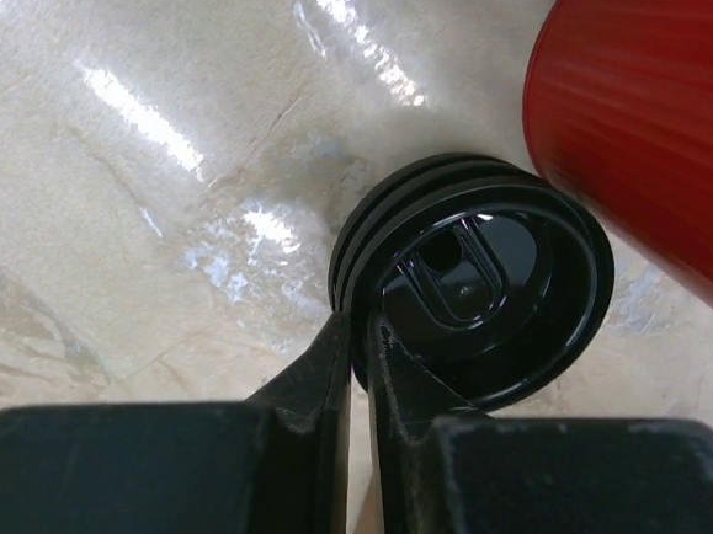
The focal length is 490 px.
The surface at 621,348 appears at a camera distance of 0.25 m.
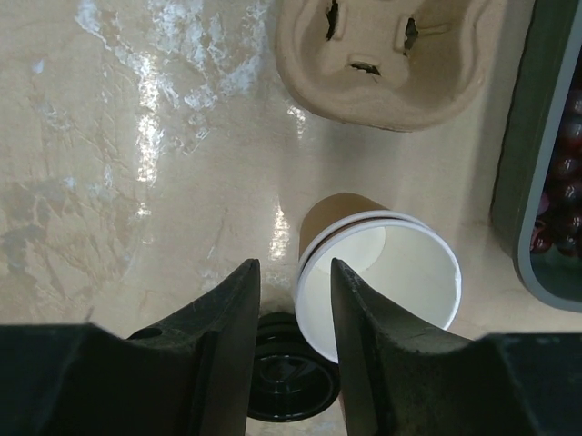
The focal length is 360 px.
The surface at 133,111 appears at a camera distance of 0.24 m.
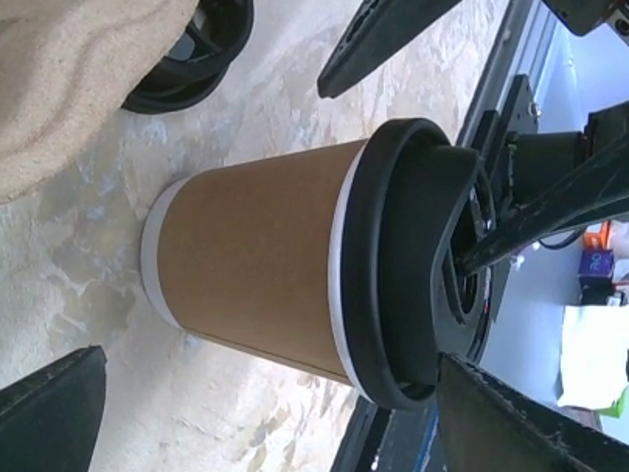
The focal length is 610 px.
The surface at 177,446 appears at a camera distance of 0.24 m.
